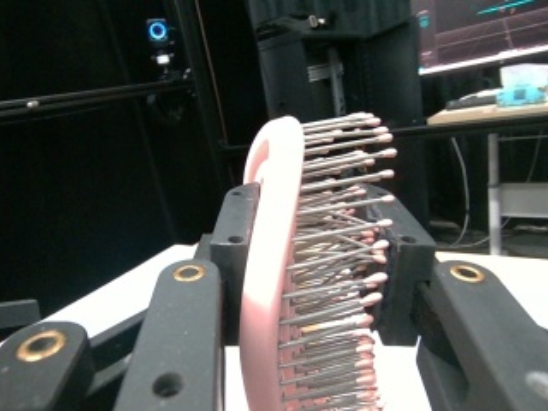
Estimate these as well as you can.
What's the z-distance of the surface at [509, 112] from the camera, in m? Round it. 1.05m
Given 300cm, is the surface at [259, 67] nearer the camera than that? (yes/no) yes
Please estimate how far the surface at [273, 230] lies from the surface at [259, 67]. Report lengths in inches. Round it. 58in
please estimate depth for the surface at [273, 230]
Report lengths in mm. 78mm
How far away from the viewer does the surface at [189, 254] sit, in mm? 690mm
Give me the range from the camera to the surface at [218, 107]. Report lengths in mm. 1583mm
